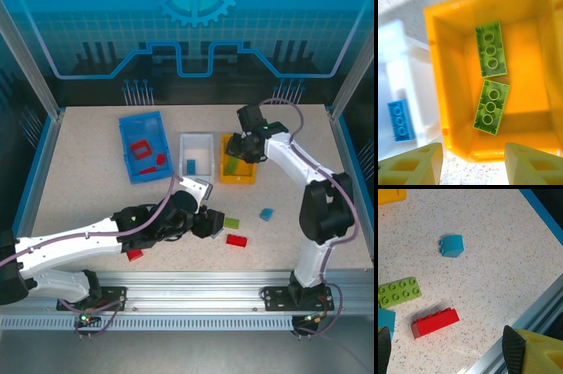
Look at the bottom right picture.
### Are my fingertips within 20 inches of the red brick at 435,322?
yes

